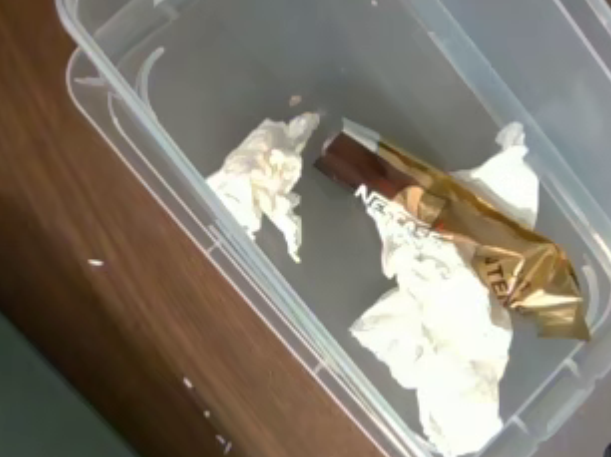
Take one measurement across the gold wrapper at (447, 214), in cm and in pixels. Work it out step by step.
True size ~ 15.5 cm
Opposite edges: (340, 134), (583, 316)
Apparent size = sqrt((583 - 340)**2 + (316 - 134)**2) = 304 px
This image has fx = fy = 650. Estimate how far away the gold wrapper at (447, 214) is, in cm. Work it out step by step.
Distance from the camera = focal length * true size / apparent size = 650 * 15.5 / 304 = 33.1 cm
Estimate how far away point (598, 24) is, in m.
0.289
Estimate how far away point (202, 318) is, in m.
0.339
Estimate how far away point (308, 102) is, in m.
0.355
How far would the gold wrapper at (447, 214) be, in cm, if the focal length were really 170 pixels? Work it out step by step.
Distance from the camera = focal length * true size / apparent size = 170 * 15.5 / 304 = 8.7 cm
